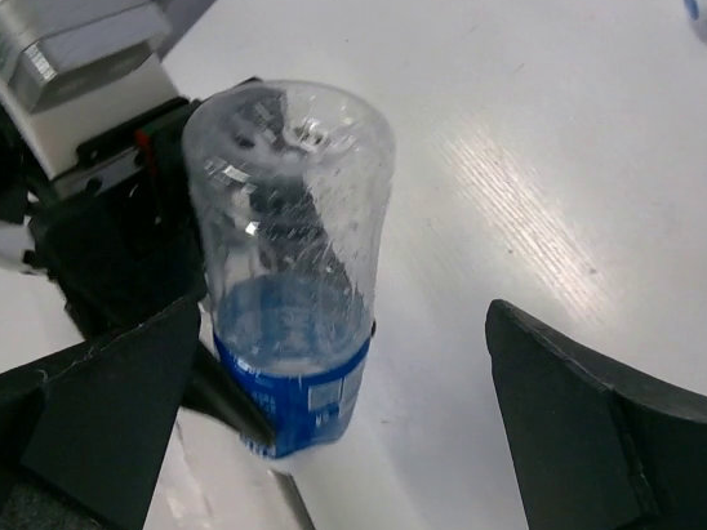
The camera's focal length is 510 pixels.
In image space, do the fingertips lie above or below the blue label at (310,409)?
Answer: Above.
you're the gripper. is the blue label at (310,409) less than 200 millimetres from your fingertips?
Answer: Yes.
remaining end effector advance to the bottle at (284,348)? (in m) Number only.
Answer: 0.010
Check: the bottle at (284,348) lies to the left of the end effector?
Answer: Yes.
